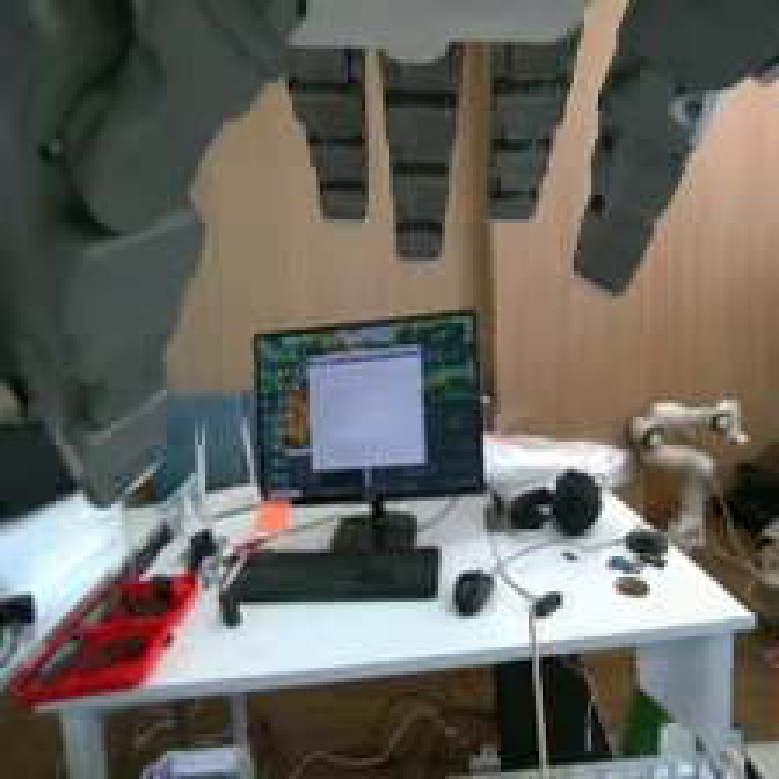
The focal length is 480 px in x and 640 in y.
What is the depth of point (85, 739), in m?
0.793
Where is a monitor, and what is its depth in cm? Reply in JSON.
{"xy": [373, 412], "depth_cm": 115.3}
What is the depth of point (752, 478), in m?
2.881
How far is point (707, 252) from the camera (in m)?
2.788
